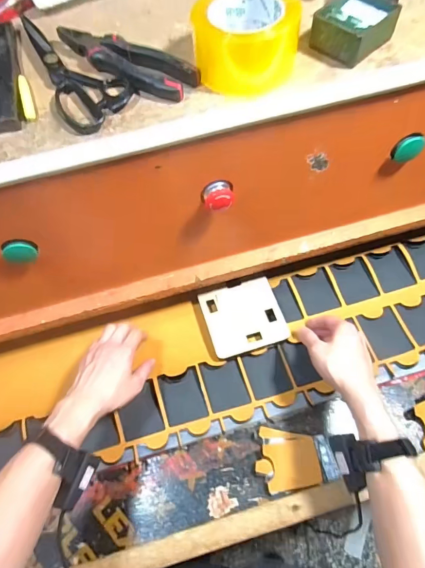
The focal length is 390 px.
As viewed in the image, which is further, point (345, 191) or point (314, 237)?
point (314, 237)

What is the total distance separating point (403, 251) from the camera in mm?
733

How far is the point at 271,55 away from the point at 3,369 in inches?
27.32

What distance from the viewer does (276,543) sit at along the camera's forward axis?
132.9cm

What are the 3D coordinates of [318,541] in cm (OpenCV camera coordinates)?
(36.8, 89.1, 130.9)

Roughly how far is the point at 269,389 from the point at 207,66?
0.461 m

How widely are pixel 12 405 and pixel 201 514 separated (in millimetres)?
442

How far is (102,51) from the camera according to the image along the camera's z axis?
44.8cm

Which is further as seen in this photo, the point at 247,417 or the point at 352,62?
the point at 247,417

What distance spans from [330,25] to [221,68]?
125mm

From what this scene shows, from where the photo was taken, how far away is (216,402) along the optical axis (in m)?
0.616

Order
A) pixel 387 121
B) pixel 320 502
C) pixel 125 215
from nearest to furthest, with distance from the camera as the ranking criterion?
1. pixel 387 121
2. pixel 320 502
3. pixel 125 215

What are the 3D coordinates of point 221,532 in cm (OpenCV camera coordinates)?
(1.3, 34.3, 52.0)

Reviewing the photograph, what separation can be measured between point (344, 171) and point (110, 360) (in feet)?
1.380

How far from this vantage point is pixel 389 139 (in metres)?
0.508

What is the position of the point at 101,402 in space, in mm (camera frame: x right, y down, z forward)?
(-149, 159, 508)

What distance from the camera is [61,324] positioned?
608mm

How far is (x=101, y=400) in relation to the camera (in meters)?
0.510

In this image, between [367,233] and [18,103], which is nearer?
[18,103]

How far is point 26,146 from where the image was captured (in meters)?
0.410

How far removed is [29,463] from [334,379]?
37.7 centimetres

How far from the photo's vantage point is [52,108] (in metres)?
0.440

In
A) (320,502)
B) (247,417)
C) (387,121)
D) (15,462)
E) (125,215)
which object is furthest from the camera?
(125,215)
